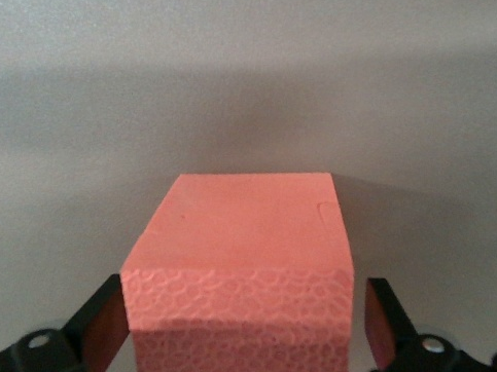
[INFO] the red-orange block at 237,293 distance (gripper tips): 2.7 inches
